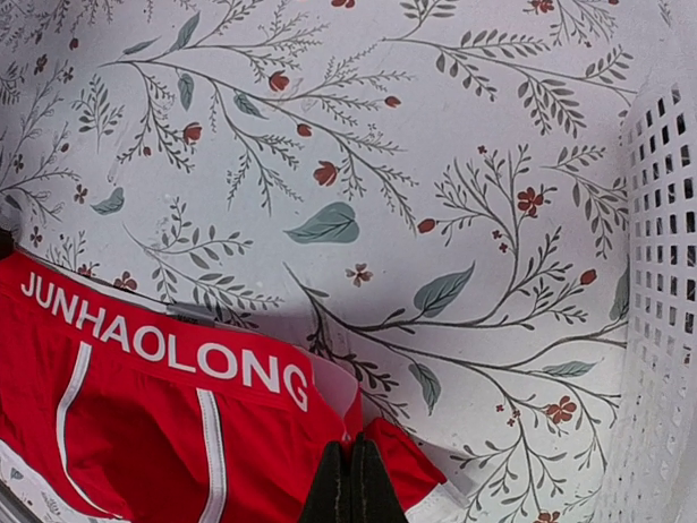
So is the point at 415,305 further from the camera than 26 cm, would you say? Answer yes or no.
no
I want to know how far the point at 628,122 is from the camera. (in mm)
139 mm.
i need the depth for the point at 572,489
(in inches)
That's 6.5 in.
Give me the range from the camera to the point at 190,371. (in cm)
Around 17.9 cm.
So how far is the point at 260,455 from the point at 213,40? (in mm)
That's roughly 225 mm.
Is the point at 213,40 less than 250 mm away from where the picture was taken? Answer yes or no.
yes
